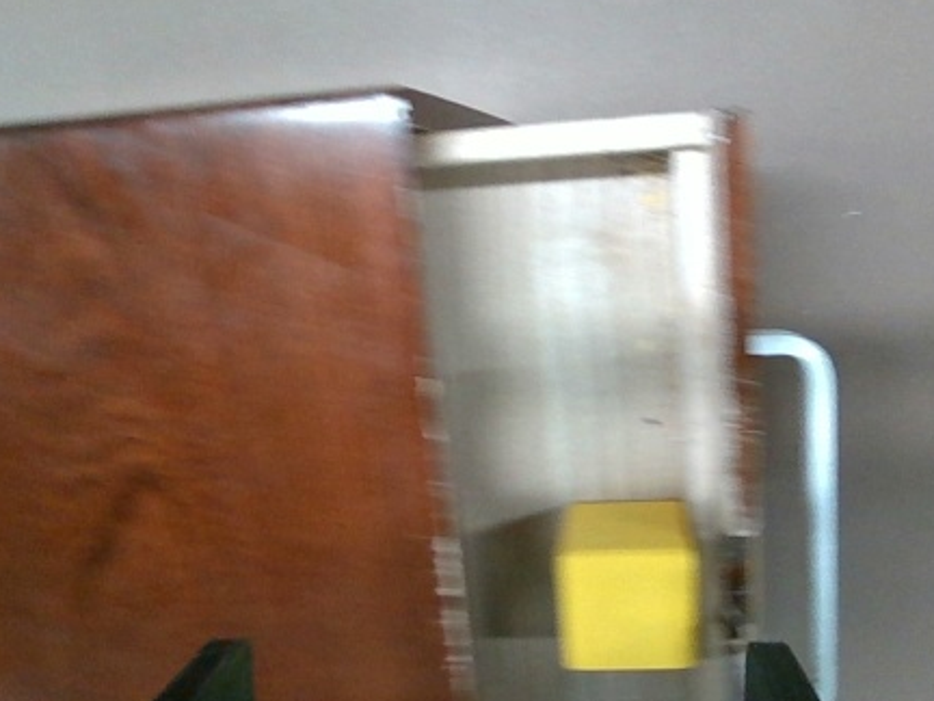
The side of the gripper that the handle is on is the right.
Right now, the yellow block is 14.9 cm from the gripper tips.
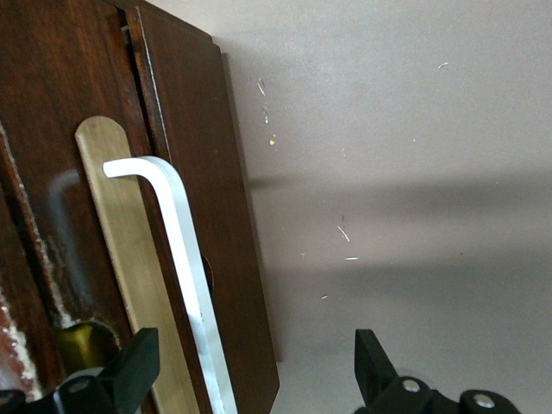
The side of the gripper that the white handle is on is the left.
